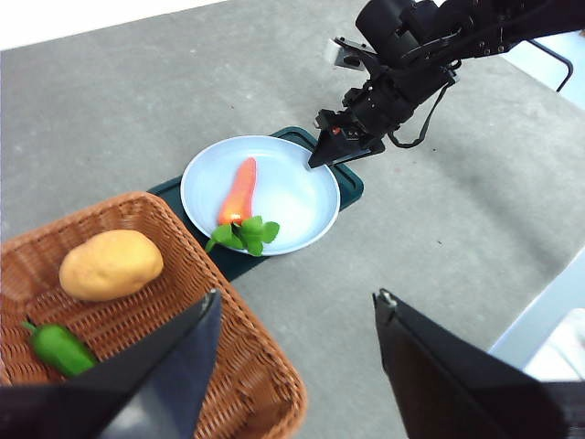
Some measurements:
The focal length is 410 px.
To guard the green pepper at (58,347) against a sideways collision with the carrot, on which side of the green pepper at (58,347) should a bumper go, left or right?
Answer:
Right
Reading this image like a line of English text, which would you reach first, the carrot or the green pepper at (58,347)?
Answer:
The green pepper
